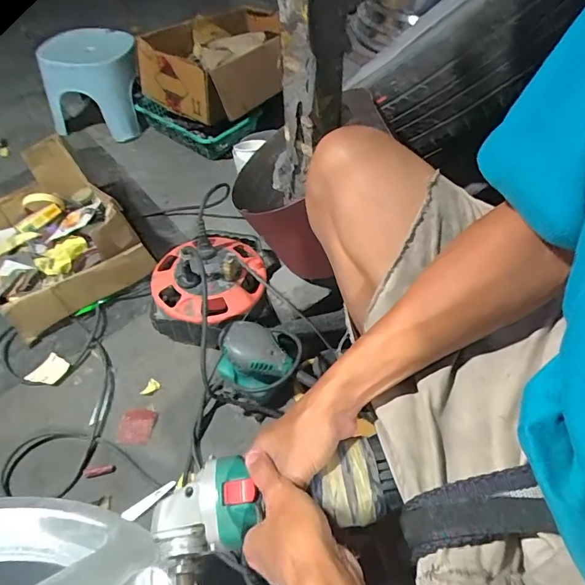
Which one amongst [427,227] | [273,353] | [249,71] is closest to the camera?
[427,227]

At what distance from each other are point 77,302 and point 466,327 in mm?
702

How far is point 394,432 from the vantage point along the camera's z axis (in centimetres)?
37.6

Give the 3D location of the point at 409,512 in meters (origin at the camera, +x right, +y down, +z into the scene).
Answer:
(0.088, 0.164, 0.322)

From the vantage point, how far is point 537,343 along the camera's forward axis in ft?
1.199

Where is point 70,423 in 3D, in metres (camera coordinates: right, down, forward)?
(-0.357, 0.210, 0.691)

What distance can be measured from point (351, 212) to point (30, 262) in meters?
0.750

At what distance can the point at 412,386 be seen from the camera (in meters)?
0.397

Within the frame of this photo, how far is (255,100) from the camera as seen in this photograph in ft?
3.645

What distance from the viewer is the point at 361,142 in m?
0.420

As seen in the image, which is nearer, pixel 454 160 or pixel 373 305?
pixel 373 305

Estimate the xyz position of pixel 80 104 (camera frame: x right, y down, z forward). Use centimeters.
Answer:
(-63.5, -56.2, 128.7)

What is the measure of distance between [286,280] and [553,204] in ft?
1.701

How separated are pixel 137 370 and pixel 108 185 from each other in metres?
0.588

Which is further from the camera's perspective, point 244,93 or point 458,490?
point 244,93

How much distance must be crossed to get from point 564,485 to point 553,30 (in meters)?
0.609

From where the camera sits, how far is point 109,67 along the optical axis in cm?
109.1

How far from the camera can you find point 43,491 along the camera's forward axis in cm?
63.3

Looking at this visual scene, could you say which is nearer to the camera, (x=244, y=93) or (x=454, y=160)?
(x=454, y=160)

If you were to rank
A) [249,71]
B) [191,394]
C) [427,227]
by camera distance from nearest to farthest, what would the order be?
[427,227], [191,394], [249,71]

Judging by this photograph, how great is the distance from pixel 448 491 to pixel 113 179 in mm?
1106

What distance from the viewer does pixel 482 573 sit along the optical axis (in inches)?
11.24

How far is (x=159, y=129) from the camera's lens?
1.191m
